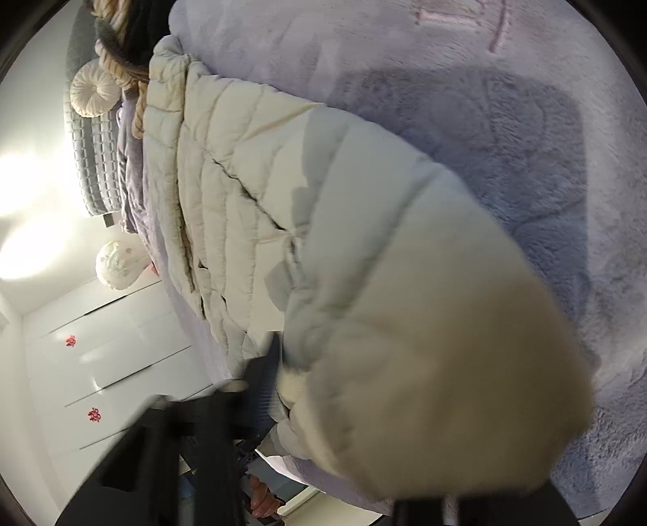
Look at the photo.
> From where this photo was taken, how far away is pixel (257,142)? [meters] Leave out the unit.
0.11
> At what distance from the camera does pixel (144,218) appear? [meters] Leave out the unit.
1.13
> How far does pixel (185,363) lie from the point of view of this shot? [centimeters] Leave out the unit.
168
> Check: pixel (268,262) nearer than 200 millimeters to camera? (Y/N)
Y
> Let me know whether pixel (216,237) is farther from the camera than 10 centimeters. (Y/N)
Y
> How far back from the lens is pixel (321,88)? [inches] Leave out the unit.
4
